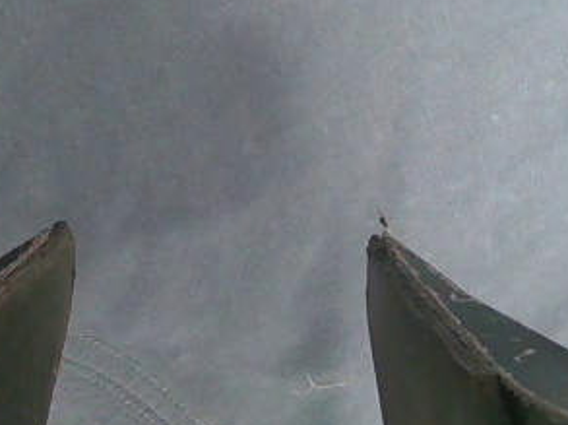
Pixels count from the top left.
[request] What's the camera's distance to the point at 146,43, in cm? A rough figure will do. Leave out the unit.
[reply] 17
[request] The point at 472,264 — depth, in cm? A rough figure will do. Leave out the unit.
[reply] 23
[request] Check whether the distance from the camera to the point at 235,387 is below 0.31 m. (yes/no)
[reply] yes
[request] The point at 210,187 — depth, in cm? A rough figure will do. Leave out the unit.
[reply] 19
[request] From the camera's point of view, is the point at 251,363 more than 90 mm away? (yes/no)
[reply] yes
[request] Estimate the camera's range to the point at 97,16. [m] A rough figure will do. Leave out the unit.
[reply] 0.16
